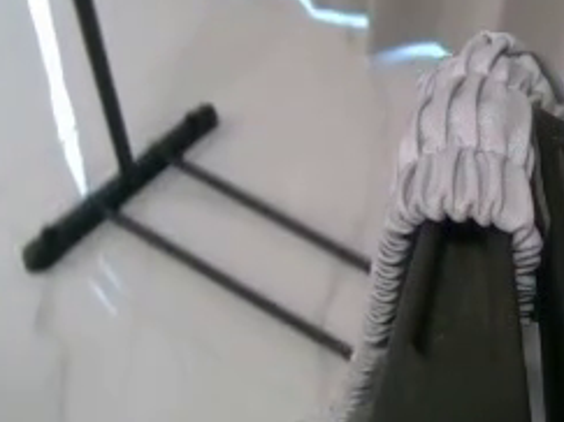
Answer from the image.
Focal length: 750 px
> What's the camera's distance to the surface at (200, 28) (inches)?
63 inches.
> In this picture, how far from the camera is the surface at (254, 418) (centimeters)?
109 centimeters.
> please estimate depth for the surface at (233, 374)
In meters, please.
1.13 meters.
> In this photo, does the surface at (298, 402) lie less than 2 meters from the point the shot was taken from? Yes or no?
Yes.
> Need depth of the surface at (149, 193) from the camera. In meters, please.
1.34 meters.
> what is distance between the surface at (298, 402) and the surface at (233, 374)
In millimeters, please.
103 millimeters.
